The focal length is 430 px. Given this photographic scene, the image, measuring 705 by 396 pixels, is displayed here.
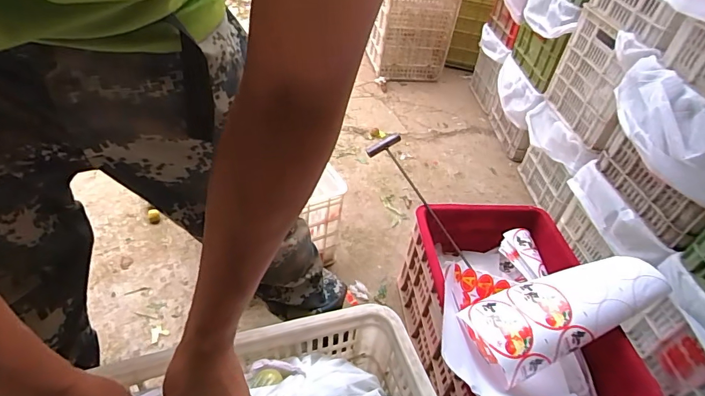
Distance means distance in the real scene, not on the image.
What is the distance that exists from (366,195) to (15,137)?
1.123 m

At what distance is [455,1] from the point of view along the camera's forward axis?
2062mm

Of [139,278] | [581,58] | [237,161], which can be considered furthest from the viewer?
[581,58]

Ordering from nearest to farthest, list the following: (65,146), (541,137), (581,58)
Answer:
(65,146) < (581,58) < (541,137)

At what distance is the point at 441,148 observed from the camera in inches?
71.66

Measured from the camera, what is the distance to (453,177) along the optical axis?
1.664 m

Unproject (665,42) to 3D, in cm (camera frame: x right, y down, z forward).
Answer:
(76.2, -38.0, 101.7)

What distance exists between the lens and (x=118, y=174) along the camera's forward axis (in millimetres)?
552

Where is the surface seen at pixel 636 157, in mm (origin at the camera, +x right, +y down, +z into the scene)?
(733, -104, 1082)

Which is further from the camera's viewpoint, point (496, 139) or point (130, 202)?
point (496, 139)

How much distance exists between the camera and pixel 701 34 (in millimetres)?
922

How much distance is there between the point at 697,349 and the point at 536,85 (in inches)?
39.86

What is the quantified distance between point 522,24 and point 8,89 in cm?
175.5

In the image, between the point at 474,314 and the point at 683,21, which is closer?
the point at 474,314

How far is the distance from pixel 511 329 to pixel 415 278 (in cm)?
32.9

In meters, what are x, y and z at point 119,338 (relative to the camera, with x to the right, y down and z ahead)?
(-0.538, 0.326, 1.006)

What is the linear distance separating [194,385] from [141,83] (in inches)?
12.57

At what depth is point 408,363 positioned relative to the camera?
0.544 metres

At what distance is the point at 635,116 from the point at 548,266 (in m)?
0.419

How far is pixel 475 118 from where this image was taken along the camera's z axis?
2.024 m

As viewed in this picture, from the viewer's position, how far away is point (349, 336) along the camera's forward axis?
24.52 inches

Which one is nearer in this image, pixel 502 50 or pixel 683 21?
pixel 683 21

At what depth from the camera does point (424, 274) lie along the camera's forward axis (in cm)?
101.9
